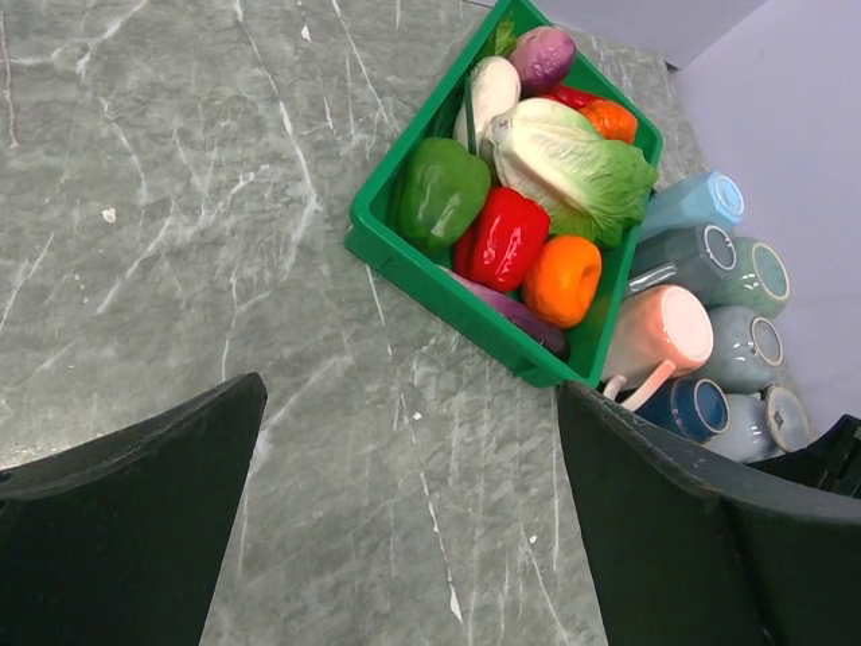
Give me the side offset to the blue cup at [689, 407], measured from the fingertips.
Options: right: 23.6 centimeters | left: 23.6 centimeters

right: 23.6 centimeters

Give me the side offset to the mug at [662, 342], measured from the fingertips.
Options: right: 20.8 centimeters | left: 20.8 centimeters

right: 20.8 centimeters

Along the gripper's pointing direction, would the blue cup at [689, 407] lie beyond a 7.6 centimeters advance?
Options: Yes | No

Yes

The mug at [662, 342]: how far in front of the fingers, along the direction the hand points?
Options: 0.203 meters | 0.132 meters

0.203 meters

